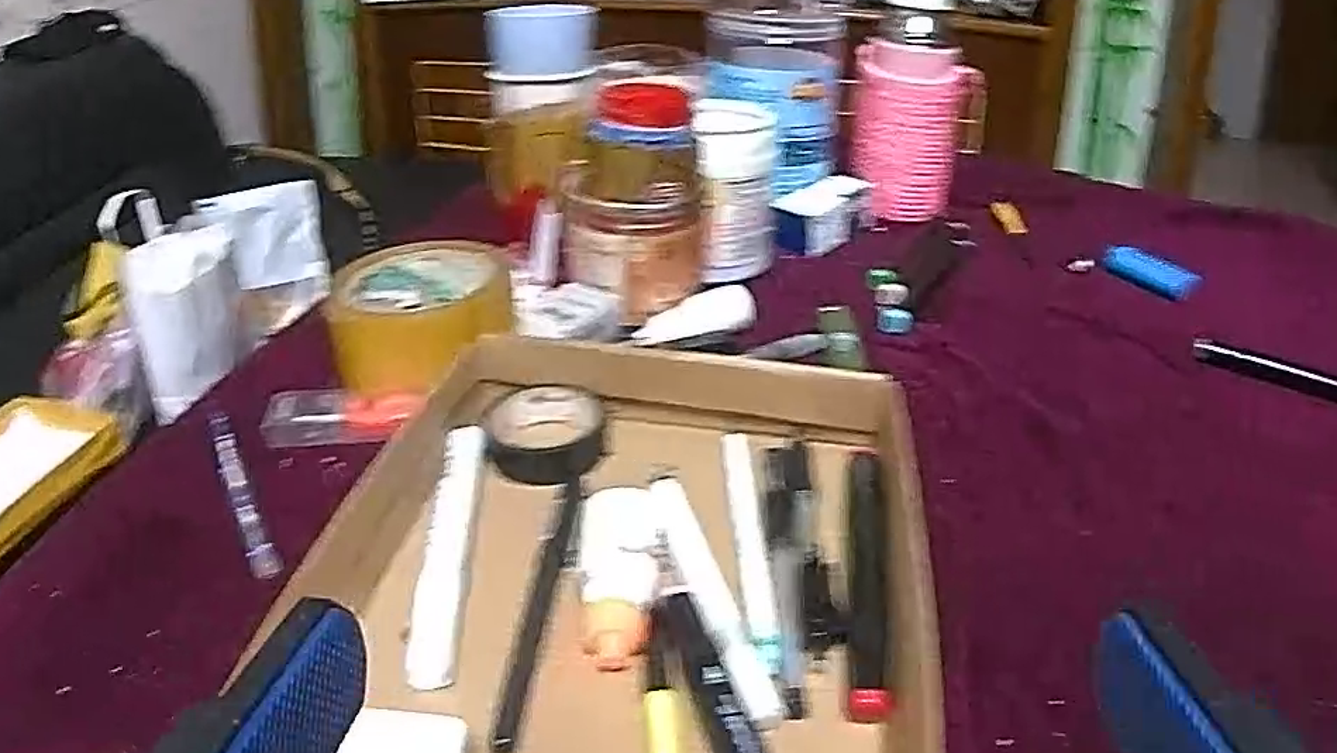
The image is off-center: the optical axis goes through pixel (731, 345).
Measured from the camera, what are the coordinates of the black tape roll along x right, y down, z forward? Please use inches.
(-3.3, 1.5, 14.9)

